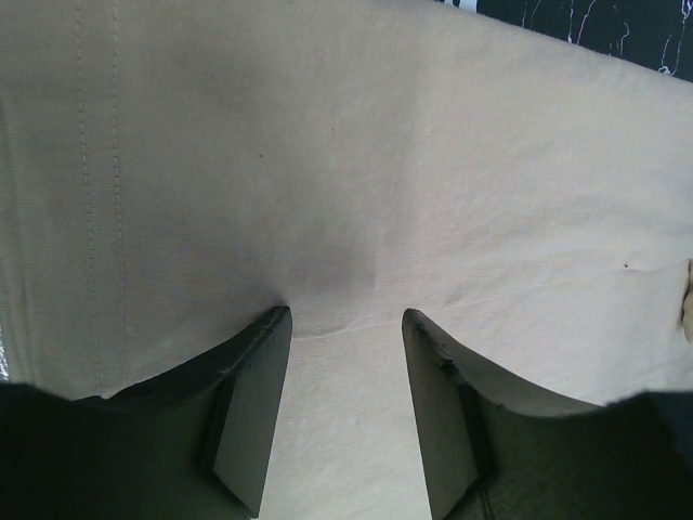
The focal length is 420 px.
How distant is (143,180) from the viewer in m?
0.114

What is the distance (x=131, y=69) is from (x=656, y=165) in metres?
0.276

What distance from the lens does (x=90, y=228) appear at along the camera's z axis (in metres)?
0.112

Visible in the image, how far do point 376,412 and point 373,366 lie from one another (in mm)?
28

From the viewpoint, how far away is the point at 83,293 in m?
0.117

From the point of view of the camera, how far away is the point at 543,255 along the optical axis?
0.724ft

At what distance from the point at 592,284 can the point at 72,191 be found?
0.272 meters

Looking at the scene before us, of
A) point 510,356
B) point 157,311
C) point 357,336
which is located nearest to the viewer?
point 157,311

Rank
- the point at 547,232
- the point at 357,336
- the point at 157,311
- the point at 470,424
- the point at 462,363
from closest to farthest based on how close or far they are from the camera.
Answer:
the point at 470,424 < the point at 462,363 < the point at 157,311 < the point at 357,336 < the point at 547,232

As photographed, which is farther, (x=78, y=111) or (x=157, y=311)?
(x=157, y=311)

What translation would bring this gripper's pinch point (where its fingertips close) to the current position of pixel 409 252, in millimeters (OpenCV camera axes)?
(27, -24, 24)

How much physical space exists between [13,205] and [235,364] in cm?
6.8

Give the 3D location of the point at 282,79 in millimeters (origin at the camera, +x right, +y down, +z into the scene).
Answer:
(-19, -54, 123)

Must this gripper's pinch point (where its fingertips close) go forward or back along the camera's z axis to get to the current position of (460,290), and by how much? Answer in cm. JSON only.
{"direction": "forward", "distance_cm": 4.9}

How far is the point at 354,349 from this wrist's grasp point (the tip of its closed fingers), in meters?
0.033

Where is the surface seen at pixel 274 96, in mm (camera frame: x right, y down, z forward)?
(-22, -49, 123)

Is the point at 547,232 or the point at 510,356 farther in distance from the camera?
the point at 510,356

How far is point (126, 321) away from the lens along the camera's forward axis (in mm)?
126

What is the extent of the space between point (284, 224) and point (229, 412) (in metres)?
0.073

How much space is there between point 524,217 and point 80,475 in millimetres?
201

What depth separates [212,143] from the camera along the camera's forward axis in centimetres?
11.9

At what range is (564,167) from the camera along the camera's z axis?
0.669 feet

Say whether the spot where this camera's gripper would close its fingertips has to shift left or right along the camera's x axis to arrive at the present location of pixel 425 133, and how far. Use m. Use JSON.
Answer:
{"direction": "right", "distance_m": 0.030}

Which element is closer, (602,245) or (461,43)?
(461,43)

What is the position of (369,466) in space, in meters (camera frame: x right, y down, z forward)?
(0.011, 0.103, 0.214)

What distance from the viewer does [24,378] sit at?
117 mm

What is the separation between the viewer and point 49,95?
0.097 metres
